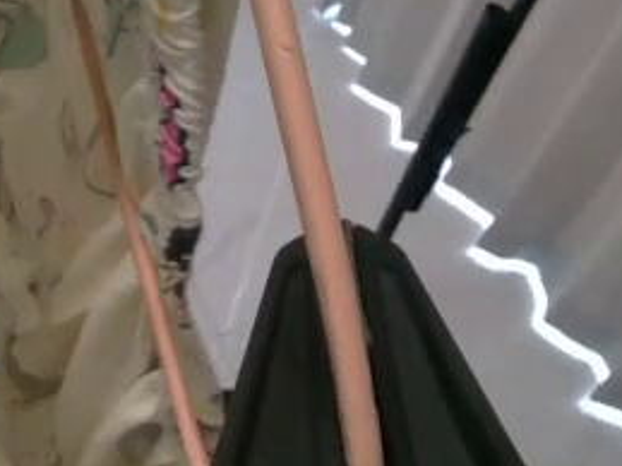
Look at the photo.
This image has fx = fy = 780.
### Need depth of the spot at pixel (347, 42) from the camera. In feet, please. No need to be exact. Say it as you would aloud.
Seven feet.

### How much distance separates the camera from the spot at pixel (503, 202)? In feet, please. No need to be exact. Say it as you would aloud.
Six feet.

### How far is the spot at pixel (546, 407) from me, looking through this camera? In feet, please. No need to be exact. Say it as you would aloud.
Five feet.

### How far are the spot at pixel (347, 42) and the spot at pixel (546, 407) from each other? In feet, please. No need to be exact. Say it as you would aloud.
Four feet.

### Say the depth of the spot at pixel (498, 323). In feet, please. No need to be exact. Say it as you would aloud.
Five feet.

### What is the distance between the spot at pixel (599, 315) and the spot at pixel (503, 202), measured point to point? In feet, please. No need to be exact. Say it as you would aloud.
One foot.

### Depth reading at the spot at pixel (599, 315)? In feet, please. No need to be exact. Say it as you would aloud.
Five feet.

